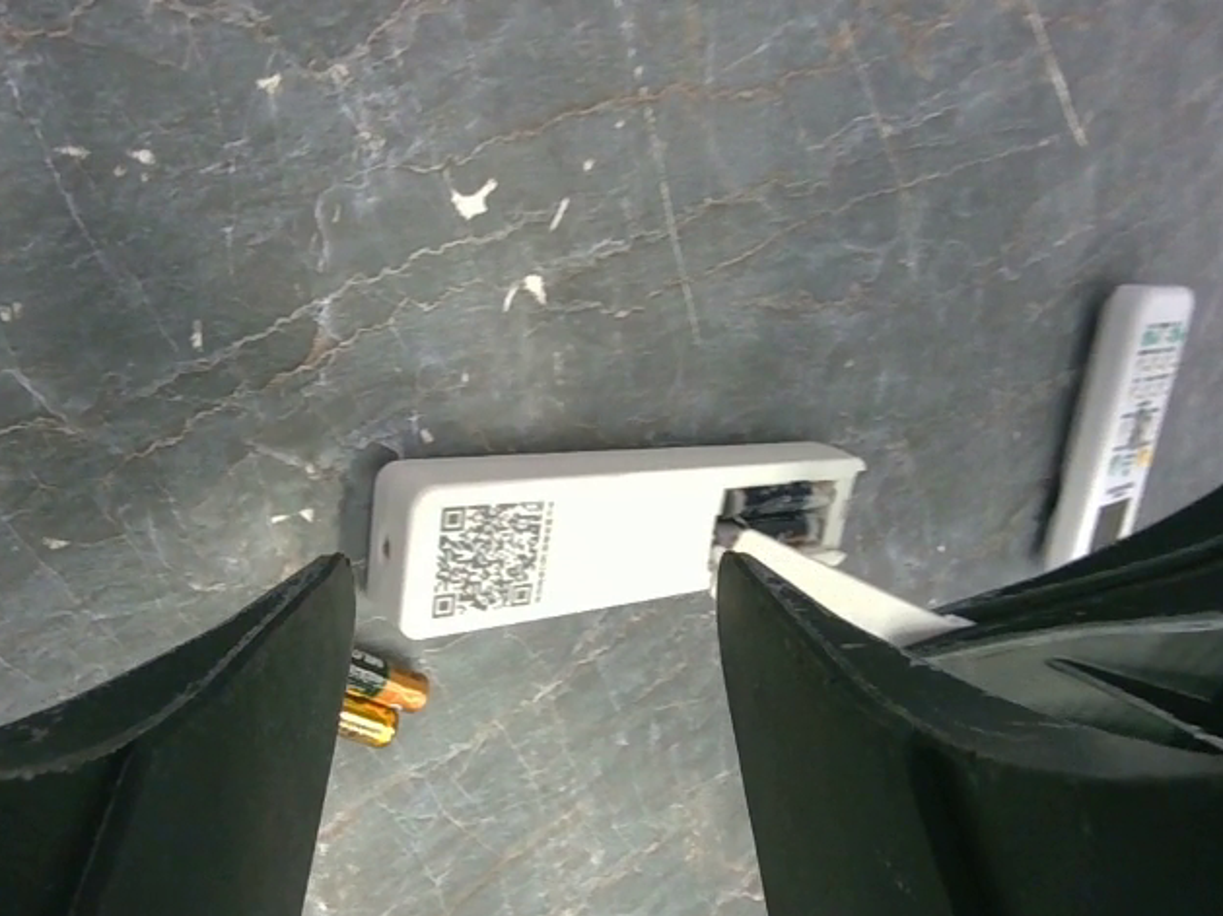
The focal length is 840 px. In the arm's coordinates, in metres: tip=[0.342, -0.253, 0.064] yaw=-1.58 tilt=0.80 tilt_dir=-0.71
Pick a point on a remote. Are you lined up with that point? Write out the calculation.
Remote: pixel (1134, 354)
Going straight down, the gripper lands at: (452, 523)
Offset right in the picture ≈ 0.305 m
Offset up in the picture ≈ 0.006 m
Picture right, in the arm's axes = (cos(yaw), sin(yaw)) = (cos(-1.58), sin(-1.58)) = (-0.009, -1.000)
Picture up, in the arm's axes = (-sin(yaw), cos(yaw)) = (1.000, -0.009)
Move = offset right × picture right + offset up × picture up = 0.305 × (-0.009, -1.000) + 0.006 × (1.000, -0.009) = (0.003, -0.305) m
Target = tip + move = (0.342, -0.253) + (0.003, -0.305) = (0.345, -0.558) m
Length of the move = √(0.003² + (-0.305)²) = 0.305 m
Lined up (within 0.02 m)? 0.305 ≥ 0.02, so no
